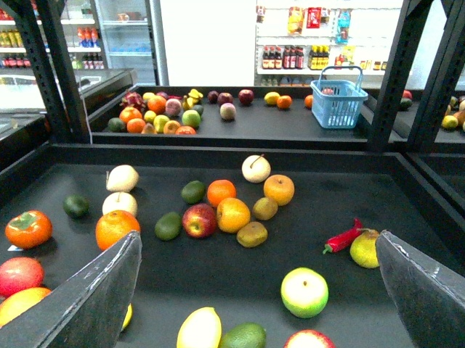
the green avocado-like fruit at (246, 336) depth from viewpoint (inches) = 17.5
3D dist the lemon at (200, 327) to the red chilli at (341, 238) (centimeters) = 37.7
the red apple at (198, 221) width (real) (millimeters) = 79
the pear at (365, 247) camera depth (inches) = 23.3
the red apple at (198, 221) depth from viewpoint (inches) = 26.0
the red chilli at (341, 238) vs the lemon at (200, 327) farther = red chilli
